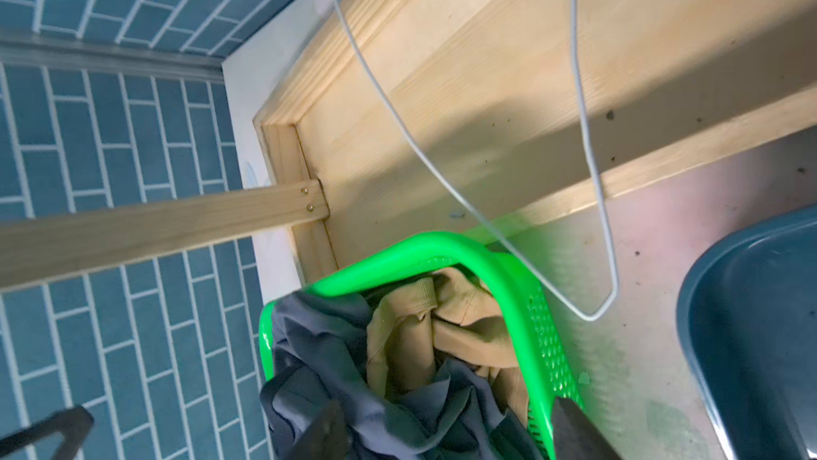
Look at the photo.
distance from fingertips to the blue tray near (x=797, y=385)? (Unit: centimeters) Leave out the unit. -> 23.4
distance from fingertips to the green basket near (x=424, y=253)? (Unit: centimeters) Leave out the unit. -> 16.3
